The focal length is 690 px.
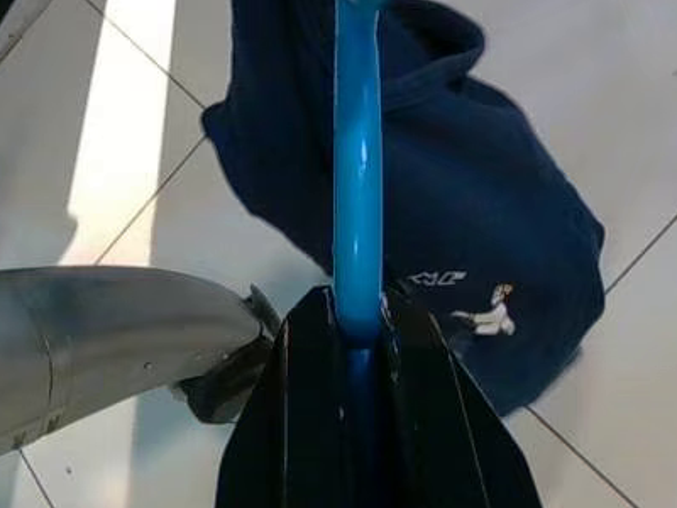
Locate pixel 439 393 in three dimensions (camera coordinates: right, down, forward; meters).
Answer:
(0.011, 0.016, 0.080)

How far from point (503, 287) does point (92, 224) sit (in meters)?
0.848

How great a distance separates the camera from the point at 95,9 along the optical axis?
1172mm

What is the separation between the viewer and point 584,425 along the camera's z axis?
746 mm

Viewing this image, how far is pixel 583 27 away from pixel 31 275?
2.423ft

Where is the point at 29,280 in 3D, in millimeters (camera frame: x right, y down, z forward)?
(-163, 14, 353)

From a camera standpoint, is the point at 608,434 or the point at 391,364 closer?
the point at 391,364

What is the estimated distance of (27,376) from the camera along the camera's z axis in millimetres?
332

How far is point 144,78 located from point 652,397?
0.845 metres

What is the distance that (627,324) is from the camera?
758mm

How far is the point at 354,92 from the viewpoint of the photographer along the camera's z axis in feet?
0.309

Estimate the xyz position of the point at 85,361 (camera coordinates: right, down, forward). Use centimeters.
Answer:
(-13.5, 5.7, 36.0)

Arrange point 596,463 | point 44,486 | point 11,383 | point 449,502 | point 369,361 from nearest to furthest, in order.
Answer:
1. point 449,502
2. point 369,361
3. point 11,383
4. point 596,463
5. point 44,486

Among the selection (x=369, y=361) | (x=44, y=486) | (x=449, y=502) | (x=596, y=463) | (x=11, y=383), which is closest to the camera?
(x=449, y=502)

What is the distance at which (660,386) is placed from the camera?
73.1 cm

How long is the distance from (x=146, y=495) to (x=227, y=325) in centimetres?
57.3

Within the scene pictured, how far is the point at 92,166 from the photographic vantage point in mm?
1081

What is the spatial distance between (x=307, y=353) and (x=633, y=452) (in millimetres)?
732

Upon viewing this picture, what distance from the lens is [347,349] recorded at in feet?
0.306

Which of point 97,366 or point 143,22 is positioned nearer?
point 97,366

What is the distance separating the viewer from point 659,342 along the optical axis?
743 millimetres

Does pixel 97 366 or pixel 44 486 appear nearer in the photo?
pixel 97 366
